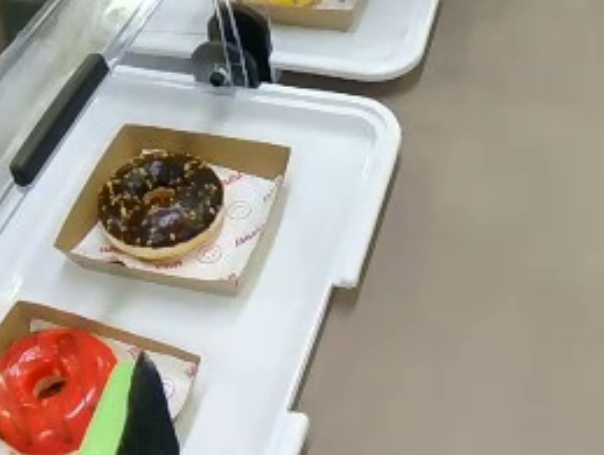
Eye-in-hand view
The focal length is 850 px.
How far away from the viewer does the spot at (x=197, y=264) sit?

approximately 59 centimeters

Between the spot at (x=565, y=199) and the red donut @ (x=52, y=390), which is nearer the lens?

the red donut @ (x=52, y=390)

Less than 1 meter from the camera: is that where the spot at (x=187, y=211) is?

yes

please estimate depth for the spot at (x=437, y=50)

approximately 78 centimeters

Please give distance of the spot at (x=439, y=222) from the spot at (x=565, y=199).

approximately 11 centimeters

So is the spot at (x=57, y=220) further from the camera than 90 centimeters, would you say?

no

